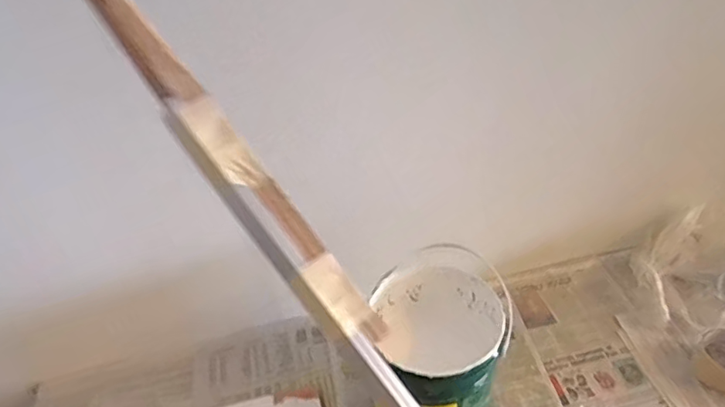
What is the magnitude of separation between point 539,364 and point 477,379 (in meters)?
0.222

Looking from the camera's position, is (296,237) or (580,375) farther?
(580,375)

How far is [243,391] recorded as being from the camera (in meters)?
0.835

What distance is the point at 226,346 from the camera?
0.884 m

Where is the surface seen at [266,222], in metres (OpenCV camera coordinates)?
(-0.059, 0.012, 0.340)

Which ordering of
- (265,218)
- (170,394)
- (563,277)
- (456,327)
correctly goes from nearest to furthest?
(265,218)
(456,327)
(170,394)
(563,277)

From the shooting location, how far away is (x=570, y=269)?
38.01 inches

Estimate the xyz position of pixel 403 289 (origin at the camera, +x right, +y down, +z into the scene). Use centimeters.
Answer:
(5.7, 12.1, 75.2)

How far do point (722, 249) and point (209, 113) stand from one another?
902 millimetres

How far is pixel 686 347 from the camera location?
2.715ft

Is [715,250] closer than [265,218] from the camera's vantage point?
No

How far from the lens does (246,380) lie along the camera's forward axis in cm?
84.6

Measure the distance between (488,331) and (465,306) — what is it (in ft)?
0.152

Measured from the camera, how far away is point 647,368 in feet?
2.635

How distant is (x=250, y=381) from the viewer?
0.846 metres

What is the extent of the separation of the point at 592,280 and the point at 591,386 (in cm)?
22.1

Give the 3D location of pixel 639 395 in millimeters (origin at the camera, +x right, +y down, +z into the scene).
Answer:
(412, 287, 771)

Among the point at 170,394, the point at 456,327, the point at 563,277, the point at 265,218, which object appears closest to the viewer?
the point at 265,218

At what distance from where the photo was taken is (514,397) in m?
0.781

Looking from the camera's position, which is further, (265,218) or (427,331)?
(427,331)

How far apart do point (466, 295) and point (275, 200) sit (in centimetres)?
45.9

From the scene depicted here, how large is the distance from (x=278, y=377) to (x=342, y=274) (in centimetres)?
56.5

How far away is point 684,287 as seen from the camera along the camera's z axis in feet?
2.818
